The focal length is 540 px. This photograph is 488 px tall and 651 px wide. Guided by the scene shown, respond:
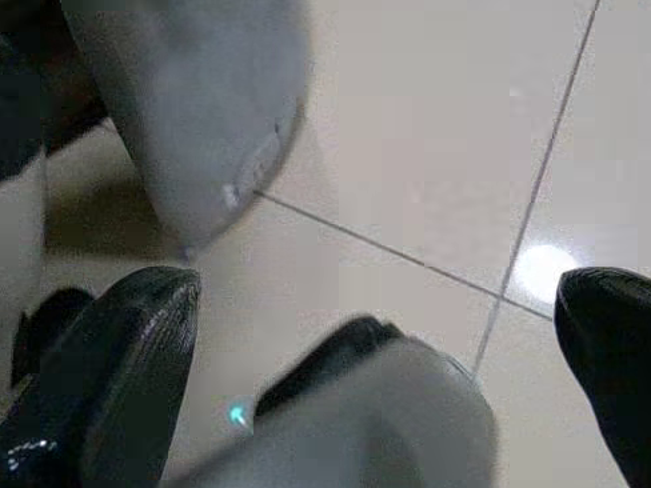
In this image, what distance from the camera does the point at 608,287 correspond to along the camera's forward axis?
0.084 m

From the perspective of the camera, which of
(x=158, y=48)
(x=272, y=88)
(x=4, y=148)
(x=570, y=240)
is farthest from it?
(x=570, y=240)

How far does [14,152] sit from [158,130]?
0.122 metres

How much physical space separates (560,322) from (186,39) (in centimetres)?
34.4

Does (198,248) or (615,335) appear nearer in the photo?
(615,335)

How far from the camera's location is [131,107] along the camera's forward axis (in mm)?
406

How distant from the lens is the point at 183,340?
0.094 meters

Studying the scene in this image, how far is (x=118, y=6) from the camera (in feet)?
1.108

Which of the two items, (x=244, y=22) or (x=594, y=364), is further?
(x=244, y=22)

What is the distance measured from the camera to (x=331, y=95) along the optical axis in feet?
2.121

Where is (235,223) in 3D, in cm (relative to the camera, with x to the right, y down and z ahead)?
(-9.7, -2.2, 58.7)

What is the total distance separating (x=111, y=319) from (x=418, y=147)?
58.2cm

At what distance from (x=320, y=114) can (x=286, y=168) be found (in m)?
0.082

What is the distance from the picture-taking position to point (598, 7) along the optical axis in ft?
2.318

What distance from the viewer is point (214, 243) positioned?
0.578 m

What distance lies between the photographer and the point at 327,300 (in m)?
0.561

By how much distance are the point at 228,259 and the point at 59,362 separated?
51.1 cm

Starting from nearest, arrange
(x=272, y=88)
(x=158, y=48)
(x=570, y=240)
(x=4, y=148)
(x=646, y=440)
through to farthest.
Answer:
(x=646, y=440)
(x=4, y=148)
(x=158, y=48)
(x=272, y=88)
(x=570, y=240)

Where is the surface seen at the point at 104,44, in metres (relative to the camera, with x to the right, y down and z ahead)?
(-0.145, -0.131, 0.360)

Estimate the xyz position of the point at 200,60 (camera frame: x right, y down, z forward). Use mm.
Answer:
(-90, -133, 394)

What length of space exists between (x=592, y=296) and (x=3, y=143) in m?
0.326

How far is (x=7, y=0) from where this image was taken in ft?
1.387

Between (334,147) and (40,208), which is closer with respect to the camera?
(40,208)
